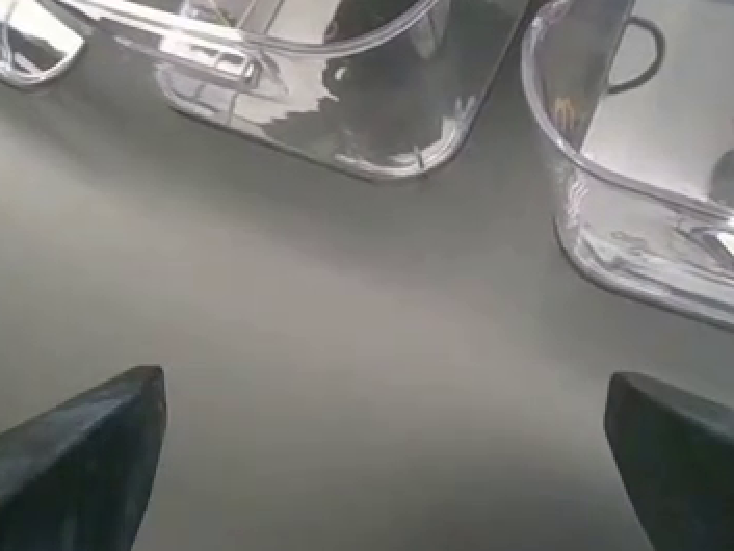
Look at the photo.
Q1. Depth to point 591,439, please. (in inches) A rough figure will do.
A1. About 9 inches

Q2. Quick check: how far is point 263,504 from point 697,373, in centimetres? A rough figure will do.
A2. About 15 centimetres

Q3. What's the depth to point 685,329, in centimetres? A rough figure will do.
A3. About 23 centimetres

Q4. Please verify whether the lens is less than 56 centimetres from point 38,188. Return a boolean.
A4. True

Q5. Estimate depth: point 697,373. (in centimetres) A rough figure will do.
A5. About 22 centimetres

